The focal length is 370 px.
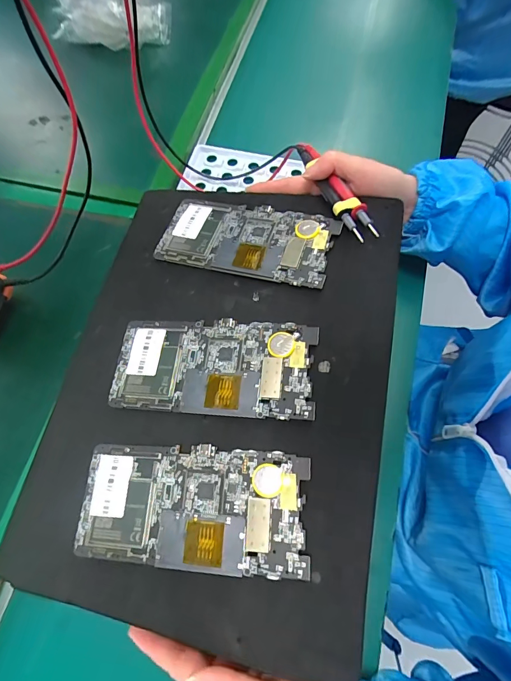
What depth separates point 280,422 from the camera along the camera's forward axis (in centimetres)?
25.3

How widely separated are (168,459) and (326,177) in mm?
268

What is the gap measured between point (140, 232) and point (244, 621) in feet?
1.07

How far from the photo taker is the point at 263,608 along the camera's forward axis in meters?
0.22

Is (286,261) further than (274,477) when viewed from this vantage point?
Yes

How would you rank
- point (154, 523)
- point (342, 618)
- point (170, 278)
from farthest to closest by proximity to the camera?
point (170, 278)
point (154, 523)
point (342, 618)

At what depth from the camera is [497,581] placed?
0.23 m

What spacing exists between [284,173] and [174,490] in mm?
392

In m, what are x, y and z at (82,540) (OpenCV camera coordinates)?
(-0.117, 0.135, 0.248)

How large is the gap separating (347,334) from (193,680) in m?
0.23

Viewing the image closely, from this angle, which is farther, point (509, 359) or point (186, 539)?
point (509, 359)

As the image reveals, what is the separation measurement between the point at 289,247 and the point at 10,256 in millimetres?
345

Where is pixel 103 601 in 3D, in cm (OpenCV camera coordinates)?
(-9.7, 16.7, 23.5)

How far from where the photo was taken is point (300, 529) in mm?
226

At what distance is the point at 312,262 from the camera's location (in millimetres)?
299

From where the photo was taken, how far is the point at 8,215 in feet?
1.48

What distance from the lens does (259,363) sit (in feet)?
0.89

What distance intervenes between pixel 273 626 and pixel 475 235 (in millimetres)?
356

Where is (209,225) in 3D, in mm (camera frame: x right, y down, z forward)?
(-42, -105, 335)

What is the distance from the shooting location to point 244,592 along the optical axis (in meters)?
0.23

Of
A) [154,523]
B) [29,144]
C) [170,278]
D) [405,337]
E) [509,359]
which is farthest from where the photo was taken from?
[29,144]

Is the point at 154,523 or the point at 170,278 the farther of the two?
the point at 170,278

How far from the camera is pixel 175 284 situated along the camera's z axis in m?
0.32
